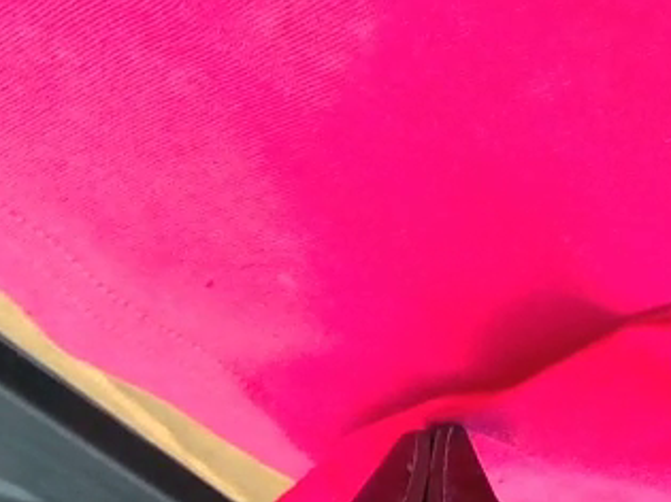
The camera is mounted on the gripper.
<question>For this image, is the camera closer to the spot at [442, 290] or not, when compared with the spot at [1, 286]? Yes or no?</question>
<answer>yes</answer>
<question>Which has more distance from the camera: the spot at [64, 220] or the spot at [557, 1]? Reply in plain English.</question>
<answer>The spot at [64, 220], I'd say.</answer>
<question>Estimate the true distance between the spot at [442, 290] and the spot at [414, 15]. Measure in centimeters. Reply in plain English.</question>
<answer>Straight line: 5.2 cm.</answer>
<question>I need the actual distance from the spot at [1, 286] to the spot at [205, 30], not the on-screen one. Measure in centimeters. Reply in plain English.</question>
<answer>Approximately 7.9 cm.</answer>
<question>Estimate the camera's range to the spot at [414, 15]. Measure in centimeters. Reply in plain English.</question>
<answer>About 11.5 cm.</answer>
